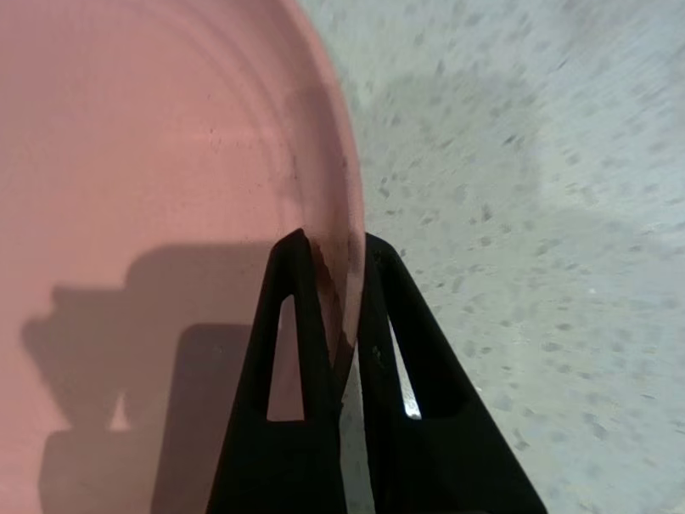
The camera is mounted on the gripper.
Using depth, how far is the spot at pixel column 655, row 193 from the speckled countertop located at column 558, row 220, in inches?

1.2 in

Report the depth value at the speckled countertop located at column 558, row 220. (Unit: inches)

6.5 in

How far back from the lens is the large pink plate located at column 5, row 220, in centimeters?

15.8 cm

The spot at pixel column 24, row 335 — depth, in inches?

6.0 in

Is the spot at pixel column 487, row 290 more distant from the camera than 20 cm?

no

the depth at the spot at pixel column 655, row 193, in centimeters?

16.9 cm

